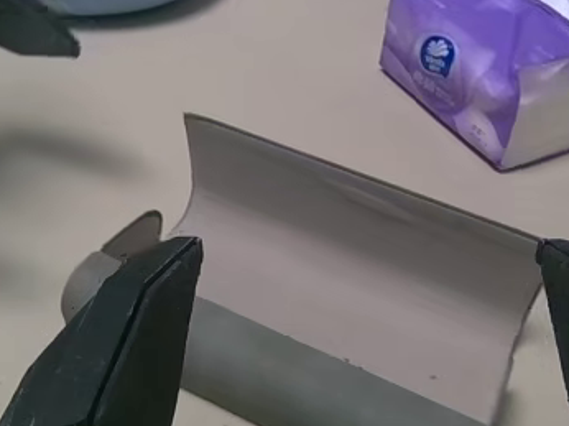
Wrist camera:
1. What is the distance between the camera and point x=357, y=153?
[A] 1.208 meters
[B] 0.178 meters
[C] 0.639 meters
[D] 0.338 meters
[D]
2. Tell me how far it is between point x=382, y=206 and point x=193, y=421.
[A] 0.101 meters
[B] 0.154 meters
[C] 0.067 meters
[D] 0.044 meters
[A]
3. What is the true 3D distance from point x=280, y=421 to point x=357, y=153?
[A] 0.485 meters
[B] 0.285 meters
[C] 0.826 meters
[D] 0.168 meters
[D]
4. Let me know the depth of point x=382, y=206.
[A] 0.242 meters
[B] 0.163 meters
[A]
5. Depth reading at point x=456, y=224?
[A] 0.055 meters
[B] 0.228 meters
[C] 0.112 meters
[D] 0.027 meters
[B]
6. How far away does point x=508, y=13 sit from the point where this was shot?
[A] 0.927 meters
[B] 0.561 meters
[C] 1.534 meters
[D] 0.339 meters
[D]
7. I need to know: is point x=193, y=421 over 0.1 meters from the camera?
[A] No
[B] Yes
[B]
